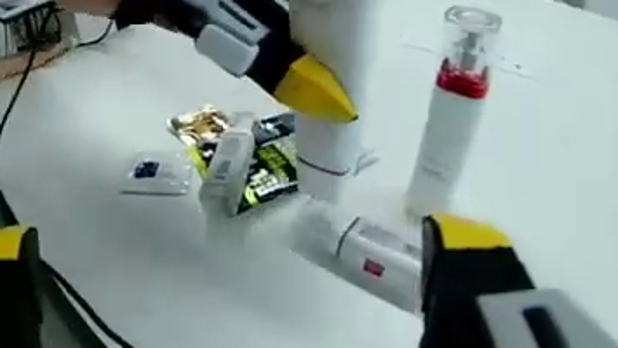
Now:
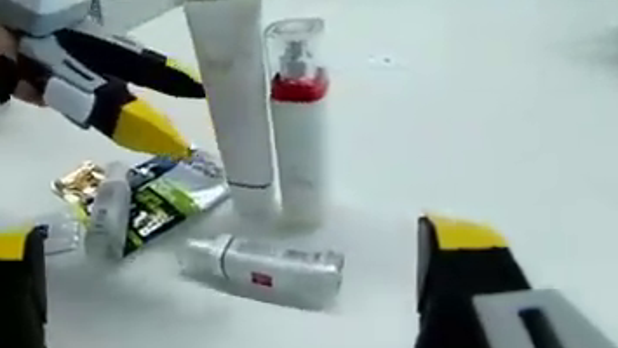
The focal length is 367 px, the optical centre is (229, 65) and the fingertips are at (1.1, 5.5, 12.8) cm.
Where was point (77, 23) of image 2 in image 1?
out of view
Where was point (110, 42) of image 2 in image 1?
out of view
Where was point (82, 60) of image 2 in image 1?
[243, 5]
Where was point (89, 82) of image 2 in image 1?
[251, 31]
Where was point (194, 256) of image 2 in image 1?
[312, 230]
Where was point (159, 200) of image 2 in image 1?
[282, 161]
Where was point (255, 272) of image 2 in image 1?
[370, 260]
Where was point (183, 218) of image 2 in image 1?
[305, 186]
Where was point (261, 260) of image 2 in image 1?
[379, 248]
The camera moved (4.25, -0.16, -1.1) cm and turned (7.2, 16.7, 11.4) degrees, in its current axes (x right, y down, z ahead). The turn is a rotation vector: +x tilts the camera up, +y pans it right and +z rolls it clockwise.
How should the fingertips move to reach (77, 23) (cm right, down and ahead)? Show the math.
Match in image 1: out of view, so can't triangulate
Depth: about 27.8 cm
Right of the camera: about -12.3 cm
Down from the camera: about -3.4 cm
Offset = (right, down, depth) - fingertips = (-12.3, -3.4, 27.8) - (1.1, 5.5, 12.8) = (-13.4, -8.9, 15.0) cm
Between the fingers? no
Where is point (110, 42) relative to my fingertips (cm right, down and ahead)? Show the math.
Match in image 1: out of view, so can't triangulate
Depth: about 27.9 cm
Right of the camera: about -9.4 cm
Down from the camera: about -1.8 cm
Offset = (right, down, depth) - fingertips = (-9.4, -1.8, 27.9) - (1.1, 5.5, 12.8) = (-10.5, -7.3, 15.1) cm
Between the fingers? no
